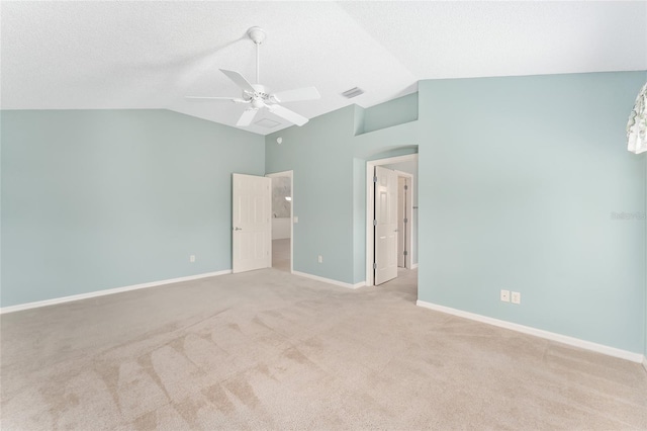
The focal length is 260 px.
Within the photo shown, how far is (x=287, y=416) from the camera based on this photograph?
1.61m

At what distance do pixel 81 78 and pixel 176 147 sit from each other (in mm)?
1727

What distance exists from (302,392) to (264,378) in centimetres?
33

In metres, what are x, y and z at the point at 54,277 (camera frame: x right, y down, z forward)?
(-3.63, 0.84, 3.55)

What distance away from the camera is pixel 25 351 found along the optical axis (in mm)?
2338

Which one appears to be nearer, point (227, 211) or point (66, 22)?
point (66, 22)

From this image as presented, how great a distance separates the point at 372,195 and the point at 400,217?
62.2 inches

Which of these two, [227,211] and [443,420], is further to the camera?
[227,211]

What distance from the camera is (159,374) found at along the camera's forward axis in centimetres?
199

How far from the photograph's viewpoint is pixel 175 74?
120 inches

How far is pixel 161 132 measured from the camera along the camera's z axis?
14.4 feet

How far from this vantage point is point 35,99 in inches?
125

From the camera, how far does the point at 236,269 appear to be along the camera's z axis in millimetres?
5223

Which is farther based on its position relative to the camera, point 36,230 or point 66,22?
point 36,230

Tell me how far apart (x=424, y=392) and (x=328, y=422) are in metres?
0.71

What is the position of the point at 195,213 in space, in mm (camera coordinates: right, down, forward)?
(-2331, -28, 4801)

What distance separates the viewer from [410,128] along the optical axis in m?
3.48

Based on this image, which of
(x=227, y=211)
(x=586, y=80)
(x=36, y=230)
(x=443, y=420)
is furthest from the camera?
(x=227, y=211)

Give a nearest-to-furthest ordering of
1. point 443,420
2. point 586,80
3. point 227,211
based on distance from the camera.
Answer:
point 443,420 < point 586,80 < point 227,211

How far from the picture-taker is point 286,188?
432 inches

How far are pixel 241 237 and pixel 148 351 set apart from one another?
10.1 ft

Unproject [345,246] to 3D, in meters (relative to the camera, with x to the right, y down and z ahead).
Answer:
(0.36, 0.50, 4.31)

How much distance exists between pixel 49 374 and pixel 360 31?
3.82m
